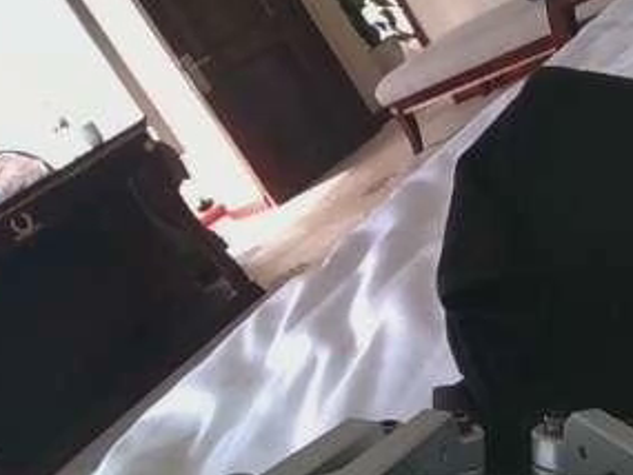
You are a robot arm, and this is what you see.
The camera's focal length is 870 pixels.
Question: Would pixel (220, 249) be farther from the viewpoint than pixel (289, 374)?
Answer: Yes.

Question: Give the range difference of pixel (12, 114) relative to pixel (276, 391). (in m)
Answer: by 4.39m

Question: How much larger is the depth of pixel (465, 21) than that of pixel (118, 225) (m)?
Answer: Around 1.16m, I think.

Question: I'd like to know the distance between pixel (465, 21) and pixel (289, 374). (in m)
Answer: About 4.13m apart.

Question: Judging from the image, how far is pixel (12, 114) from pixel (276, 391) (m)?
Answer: Estimated: 4.72m.

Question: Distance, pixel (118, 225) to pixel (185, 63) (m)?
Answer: approx 1.78m

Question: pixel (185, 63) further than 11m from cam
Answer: No.

